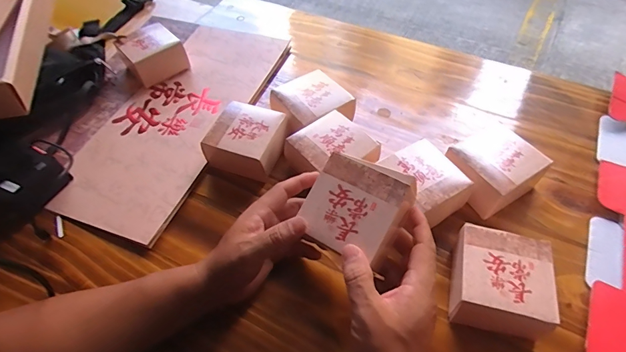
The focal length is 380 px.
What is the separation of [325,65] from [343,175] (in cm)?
35.4

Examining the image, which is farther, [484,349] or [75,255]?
[75,255]

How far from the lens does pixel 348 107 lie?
21.00 inches

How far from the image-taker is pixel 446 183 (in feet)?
1.429

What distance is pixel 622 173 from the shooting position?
19.05 inches

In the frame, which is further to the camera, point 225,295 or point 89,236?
point 89,236

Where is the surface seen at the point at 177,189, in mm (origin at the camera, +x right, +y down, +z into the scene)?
(-177, 18, 498)

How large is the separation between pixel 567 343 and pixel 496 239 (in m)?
0.120

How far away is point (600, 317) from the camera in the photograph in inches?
15.03

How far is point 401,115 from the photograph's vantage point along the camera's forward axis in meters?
0.582

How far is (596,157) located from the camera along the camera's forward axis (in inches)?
20.32

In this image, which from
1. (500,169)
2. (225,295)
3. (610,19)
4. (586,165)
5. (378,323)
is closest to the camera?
(378,323)

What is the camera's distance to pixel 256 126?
1.641 feet

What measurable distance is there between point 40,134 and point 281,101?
0.407 m

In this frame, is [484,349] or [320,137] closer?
[484,349]

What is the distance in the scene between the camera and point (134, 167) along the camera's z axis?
0.537 m

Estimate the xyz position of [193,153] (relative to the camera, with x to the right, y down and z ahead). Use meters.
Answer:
(-0.166, -0.031, 0.530)

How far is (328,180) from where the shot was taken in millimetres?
364

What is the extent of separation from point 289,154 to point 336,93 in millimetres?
107

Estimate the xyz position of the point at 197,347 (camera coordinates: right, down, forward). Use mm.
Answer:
(-117, 174, 385)

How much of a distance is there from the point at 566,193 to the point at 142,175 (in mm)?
555

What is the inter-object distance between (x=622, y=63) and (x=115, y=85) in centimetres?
222.8

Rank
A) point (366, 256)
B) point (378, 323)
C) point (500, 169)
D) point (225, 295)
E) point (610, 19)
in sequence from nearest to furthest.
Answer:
1. point (378, 323)
2. point (366, 256)
3. point (225, 295)
4. point (500, 169)
5. point (610, 19)
